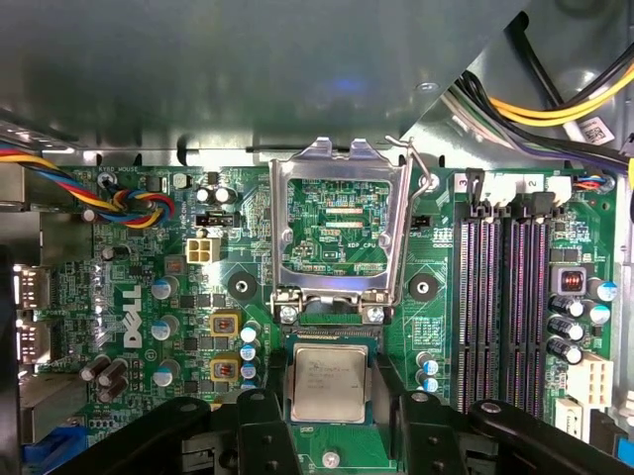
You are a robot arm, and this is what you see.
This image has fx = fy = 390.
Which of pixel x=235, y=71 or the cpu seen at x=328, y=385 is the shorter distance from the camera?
Pixel x=235, y=71
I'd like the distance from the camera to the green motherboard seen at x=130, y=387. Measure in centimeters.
Roughly 16.5 centimeters
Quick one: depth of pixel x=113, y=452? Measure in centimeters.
Roughly 8.1 centimeters
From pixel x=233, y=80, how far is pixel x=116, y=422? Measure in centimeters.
Roughly 15.2 centimeters
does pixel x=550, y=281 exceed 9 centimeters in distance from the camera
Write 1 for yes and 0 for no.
1
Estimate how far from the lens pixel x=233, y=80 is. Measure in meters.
Roughly 0.090 meters
